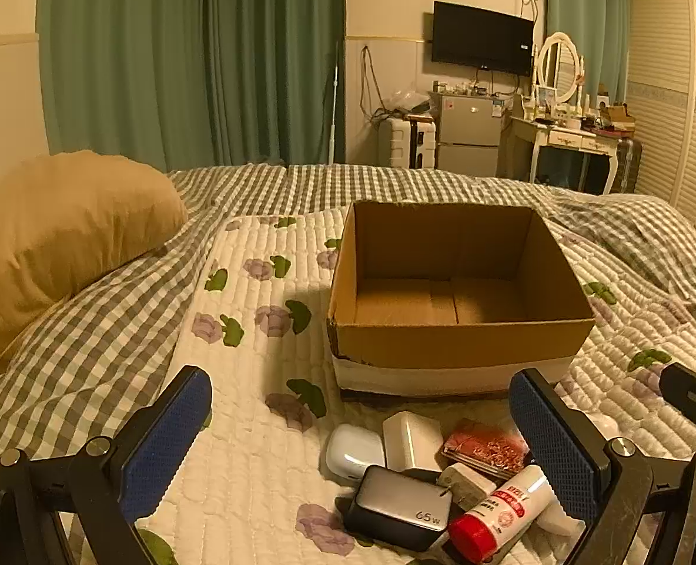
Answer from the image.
Input: So how far is point [628, 474] from the open cardboard box at [456, 300] in millimetres? No need to be exact.
Output: 380
Input: farther from camera: the red patterned card case at [488, 447] than the open cardboard box at [456, 300]? (Y/N)
Output: N
Input: Does point [169, 108] appear closer to the camera than the bed at [256, 482] in this picture? (Y/N)
Output: N
